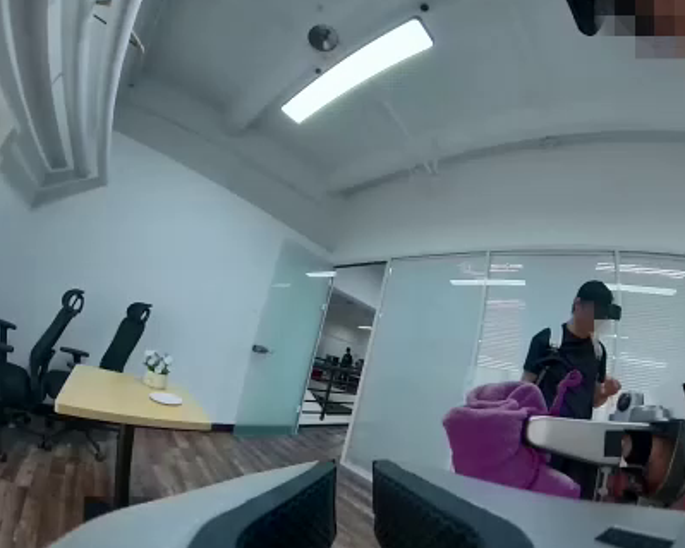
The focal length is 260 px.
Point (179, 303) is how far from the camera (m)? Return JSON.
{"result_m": 2.27}
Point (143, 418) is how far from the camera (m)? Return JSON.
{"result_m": 0.72}
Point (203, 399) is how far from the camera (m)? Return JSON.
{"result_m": 2.26}
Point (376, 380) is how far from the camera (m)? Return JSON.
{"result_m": 2.49}
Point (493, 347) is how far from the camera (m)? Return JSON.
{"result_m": 1.92}
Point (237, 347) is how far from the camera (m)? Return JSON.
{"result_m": 2.61}
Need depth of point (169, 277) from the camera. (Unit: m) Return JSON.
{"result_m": 2.23}
